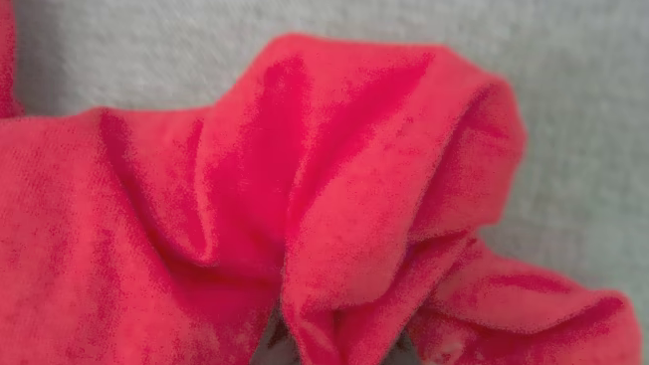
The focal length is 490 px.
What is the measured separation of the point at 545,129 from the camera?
92 millimetres

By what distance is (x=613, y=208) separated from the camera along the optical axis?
9.0 centimetres

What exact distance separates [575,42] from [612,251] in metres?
0.040

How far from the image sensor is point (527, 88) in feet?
0.305

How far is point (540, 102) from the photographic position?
0.093 m

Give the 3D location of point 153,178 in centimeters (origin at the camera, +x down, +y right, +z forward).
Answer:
(-0.1, -3.3, 9.5)

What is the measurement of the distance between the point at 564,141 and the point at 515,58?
0.018 meters

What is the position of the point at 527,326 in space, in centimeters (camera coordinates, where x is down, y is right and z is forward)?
(2.5, 3.6, 8.3)

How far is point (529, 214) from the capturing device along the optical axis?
0.092 metres

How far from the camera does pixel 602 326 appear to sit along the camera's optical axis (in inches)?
3.21

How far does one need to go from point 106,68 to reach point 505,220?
87mm

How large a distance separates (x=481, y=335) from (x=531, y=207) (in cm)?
2.6

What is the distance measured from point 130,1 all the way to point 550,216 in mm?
95

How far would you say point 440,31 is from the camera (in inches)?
3.77

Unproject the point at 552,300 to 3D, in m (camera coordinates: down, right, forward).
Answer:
(0.021, 0.040, 0.084)

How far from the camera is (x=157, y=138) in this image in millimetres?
97

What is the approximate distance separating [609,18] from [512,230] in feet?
0.139

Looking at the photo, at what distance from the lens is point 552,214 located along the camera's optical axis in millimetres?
92
